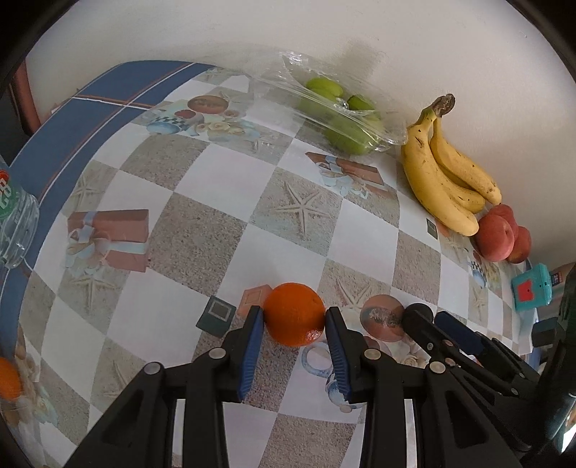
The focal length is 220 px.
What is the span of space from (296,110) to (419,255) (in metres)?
0.221

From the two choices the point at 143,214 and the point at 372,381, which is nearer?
the point at 372,381

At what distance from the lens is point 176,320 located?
129mm

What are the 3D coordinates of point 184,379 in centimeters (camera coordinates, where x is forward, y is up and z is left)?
(6.8, -4.8, 4.1)

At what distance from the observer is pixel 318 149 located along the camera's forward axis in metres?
0.221

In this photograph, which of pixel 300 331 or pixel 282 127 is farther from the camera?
pixel 282 127

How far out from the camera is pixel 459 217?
217mm

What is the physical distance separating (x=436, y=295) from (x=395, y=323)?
67 millimetres

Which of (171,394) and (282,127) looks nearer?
(171,394)

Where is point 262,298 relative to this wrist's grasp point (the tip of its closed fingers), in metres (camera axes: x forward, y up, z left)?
(0.020, 0.003, 0.020)

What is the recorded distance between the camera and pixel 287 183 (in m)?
0.187

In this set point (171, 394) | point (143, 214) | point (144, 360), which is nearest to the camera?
point (171, 394)

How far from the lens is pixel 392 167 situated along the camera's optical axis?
0.251m

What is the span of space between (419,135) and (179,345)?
30.5 centimetres

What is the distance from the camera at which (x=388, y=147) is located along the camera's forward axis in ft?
0.659

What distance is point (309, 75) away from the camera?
0.232 m

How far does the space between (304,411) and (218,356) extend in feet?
0.312

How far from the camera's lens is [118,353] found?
107mm

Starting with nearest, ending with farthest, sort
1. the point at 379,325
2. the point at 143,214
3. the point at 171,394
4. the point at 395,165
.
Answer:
1. the point at 171,394
2. the point at 143,214
3. the point at 379,325
4. the point at 395,165

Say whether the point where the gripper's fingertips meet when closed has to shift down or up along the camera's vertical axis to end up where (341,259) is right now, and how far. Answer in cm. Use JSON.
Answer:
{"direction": "up", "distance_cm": 3.0}

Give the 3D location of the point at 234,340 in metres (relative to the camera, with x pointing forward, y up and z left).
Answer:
(0.092, -0.039, 0.026)

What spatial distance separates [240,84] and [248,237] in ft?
0.799

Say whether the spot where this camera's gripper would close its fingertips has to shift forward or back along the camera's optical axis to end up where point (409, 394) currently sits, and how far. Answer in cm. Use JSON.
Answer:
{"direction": "back", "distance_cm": 6.6}

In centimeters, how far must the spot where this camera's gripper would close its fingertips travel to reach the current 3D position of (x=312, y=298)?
1.5

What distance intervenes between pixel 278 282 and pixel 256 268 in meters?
0.018

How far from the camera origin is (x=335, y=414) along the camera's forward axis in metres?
0.133

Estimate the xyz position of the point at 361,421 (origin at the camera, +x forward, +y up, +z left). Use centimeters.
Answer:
(13.4, -13.6, -5.7)
